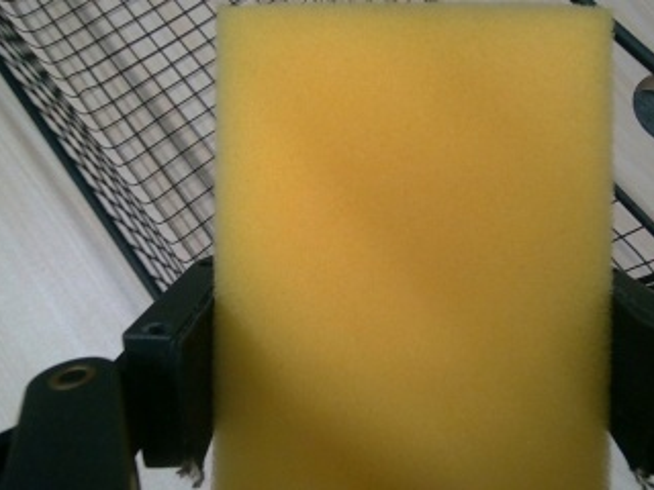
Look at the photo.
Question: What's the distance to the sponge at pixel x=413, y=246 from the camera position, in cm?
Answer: 7.0

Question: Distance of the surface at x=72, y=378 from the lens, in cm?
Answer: 6.4

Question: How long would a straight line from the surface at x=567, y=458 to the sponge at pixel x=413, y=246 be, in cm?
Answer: 4.4

